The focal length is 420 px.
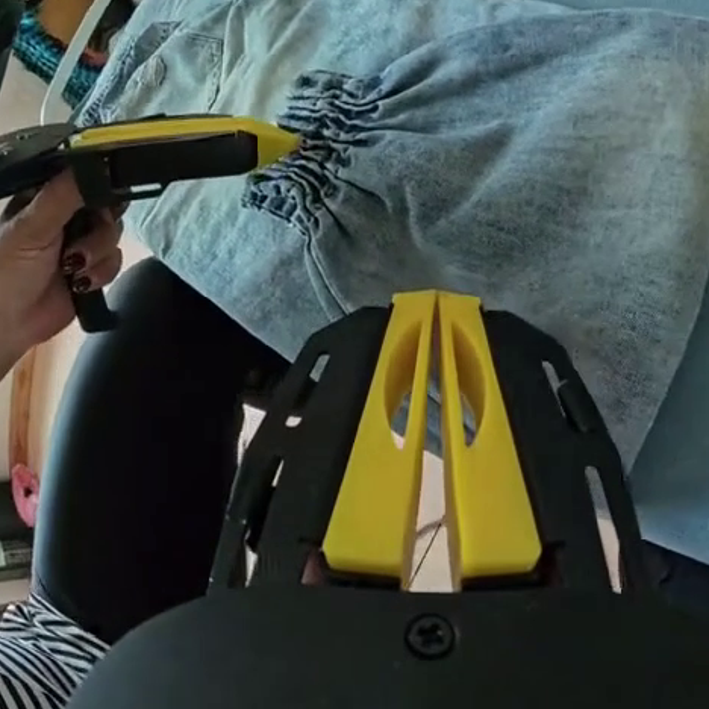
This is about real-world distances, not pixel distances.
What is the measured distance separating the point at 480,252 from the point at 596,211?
0.223 feet

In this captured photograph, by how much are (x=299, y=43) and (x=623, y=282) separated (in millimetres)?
392

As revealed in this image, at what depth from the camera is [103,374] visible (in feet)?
1.299

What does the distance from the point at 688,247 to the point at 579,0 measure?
0.719ft

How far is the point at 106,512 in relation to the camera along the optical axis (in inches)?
13.82

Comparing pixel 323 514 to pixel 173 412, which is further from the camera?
pixel 173 412

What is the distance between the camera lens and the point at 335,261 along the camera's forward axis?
0.282 meters

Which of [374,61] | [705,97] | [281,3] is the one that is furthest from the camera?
[281,3]

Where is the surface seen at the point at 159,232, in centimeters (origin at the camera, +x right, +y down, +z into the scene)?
(-21.9, -12.8, 43.9)

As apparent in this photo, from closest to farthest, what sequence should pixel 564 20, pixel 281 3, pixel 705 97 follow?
pixel 705 97 → pixel 564 20 → pixel 281 3

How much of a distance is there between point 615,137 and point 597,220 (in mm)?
46

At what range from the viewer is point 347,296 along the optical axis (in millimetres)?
277

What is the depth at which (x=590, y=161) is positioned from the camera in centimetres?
18.0

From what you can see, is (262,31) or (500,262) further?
(262,31)

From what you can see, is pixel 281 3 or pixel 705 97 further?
pixel 281 3

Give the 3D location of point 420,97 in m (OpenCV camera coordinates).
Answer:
(0.039, -0.173, 0.252)

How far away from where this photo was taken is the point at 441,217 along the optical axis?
23.8 cm

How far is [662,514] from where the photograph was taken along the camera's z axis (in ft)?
0.567

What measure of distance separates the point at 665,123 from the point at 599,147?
3.8 centimetres

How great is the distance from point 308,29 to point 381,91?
189 millimetres

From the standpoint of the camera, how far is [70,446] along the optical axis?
366 millimetres

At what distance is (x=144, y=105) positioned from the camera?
527 millimetres

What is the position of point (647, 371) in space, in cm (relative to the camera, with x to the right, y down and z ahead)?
(14.1, 1.1, 17.5)
